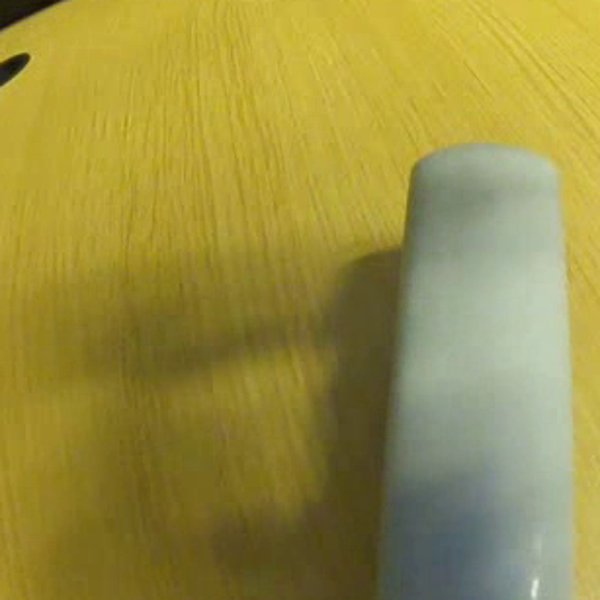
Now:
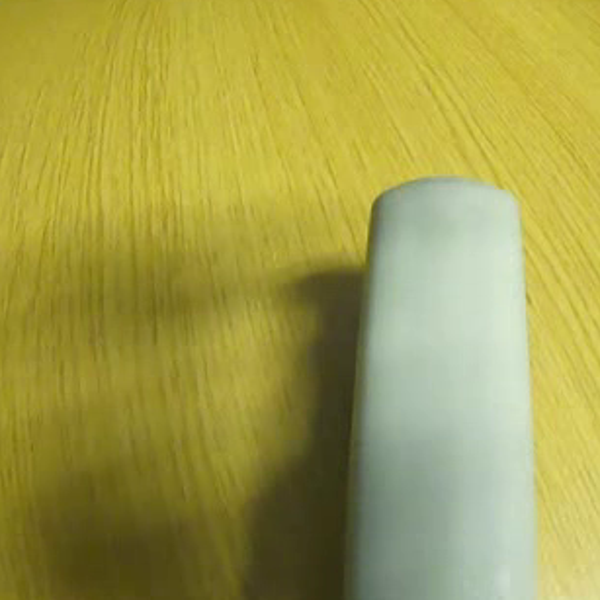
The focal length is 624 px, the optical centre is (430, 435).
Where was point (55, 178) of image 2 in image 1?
[160, 143]
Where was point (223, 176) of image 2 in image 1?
[327, 125]
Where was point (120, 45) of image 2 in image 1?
[199, 28]
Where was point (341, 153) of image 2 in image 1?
[435, 97]
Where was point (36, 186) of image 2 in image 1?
[141, 151]
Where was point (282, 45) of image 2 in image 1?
[359, 14]
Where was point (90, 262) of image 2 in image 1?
[207, 209]
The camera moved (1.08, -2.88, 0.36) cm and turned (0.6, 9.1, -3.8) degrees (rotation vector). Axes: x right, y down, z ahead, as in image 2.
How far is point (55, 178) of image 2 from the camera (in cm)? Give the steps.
In image 1: (160, 143)
Lens distortion: too large to triangulate
Depth ≈ 18.9 cm
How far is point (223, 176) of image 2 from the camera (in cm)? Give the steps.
In image 1: (327, 125)
Lens distortion: too large to triangulate
Depth ≈ 19.3 cm
